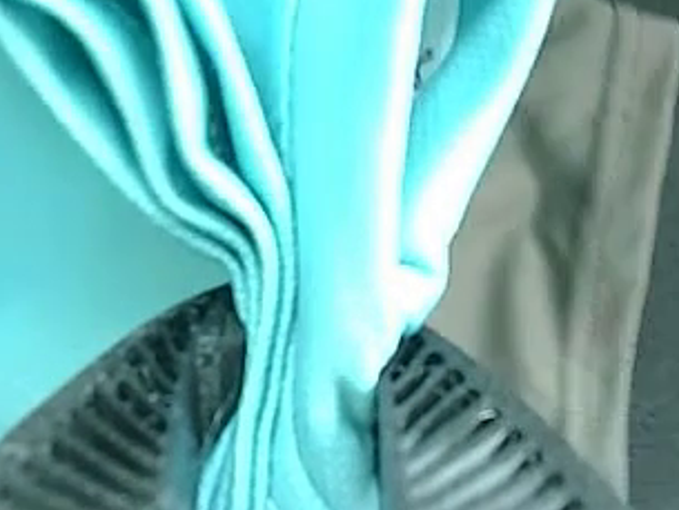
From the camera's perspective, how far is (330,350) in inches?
4.69

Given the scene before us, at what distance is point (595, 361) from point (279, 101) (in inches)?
7.19

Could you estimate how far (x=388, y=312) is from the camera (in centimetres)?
11.8

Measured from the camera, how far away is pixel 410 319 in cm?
12.1

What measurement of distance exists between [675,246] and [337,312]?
198 mm

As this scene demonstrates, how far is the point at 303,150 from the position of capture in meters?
0.122

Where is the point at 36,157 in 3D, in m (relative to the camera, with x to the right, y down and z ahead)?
(-0.066, -0.021, 0.217)

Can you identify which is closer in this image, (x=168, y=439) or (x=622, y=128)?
(x=168, y=439)

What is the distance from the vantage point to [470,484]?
0.326 ft

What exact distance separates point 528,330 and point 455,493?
0.597 ft

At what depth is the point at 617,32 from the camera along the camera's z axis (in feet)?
0.941

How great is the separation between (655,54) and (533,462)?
21.7 cm

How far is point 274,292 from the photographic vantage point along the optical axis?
12.3 cm

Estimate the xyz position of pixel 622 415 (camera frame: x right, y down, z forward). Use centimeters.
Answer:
(7.7, 4.3, 28.4)

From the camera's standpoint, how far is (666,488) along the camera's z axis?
28.8cm

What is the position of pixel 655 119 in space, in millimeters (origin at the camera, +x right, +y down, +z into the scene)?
(90, -39, 289)

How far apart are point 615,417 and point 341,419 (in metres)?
0.180

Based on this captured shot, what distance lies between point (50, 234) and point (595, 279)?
0.487 feet

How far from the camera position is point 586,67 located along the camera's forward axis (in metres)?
0.283

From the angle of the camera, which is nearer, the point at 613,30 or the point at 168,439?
the point at 168,439
